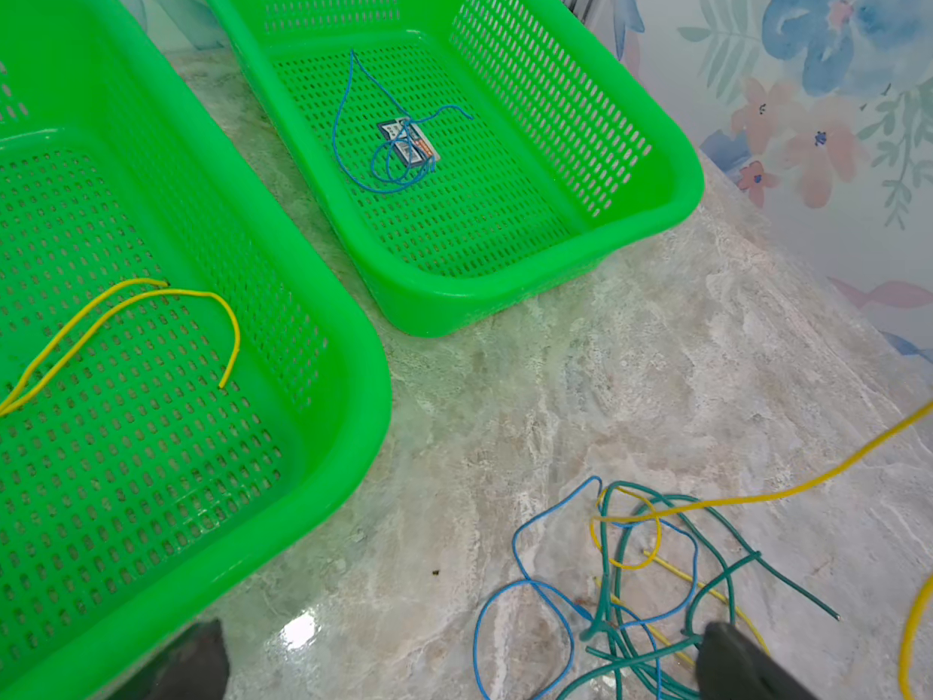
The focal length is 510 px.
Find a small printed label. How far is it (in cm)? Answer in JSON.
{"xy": [417, 151], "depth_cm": 43.5}
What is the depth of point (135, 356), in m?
0.293
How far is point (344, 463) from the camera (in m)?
0.198
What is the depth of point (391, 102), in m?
0.458
